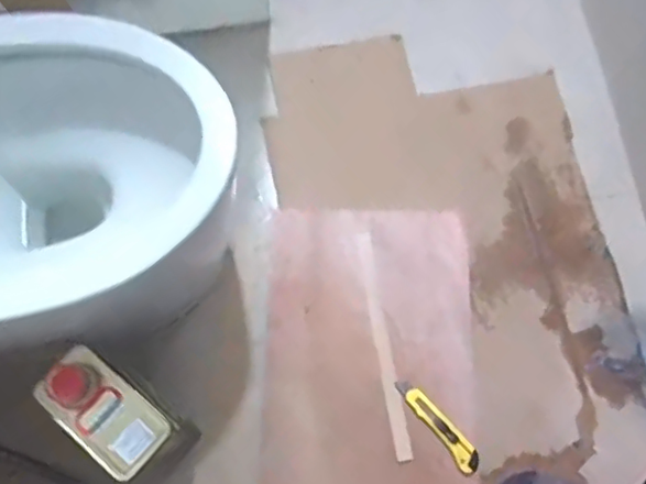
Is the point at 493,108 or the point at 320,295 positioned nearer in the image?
the point at 320,295

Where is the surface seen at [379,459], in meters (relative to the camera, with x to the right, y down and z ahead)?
(0.083, 0.320, 0.973)

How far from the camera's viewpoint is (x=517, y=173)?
112.6cm

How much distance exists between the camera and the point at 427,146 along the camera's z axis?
1148 millimetres

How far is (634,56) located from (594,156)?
0.798ft

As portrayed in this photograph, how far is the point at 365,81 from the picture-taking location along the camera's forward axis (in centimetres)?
118.1

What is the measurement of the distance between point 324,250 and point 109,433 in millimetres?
427

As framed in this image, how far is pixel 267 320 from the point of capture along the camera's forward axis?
40.25 inches

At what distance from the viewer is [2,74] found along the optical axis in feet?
2.87

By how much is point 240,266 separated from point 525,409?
19.53 inches

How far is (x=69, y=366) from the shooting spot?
0.80 m

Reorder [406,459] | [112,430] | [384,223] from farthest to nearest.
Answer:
[384,223]
[406,459]
[112,430]

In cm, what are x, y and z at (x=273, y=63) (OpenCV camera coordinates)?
(-8.8, -31.9, 117.8)

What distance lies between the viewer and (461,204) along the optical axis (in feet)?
3.68

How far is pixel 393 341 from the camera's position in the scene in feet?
3.35

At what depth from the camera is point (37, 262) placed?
812 mm

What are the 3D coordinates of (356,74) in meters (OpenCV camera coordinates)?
(0.059, -0.301, 1.186)

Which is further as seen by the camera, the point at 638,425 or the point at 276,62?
the point at 276,62

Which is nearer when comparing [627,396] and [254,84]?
[627,396]

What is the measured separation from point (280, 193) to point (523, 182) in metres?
0.42

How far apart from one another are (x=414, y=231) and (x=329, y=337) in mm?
227

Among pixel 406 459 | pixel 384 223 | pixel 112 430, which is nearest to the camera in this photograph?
pixel 112 430

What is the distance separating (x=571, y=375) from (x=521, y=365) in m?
0.08
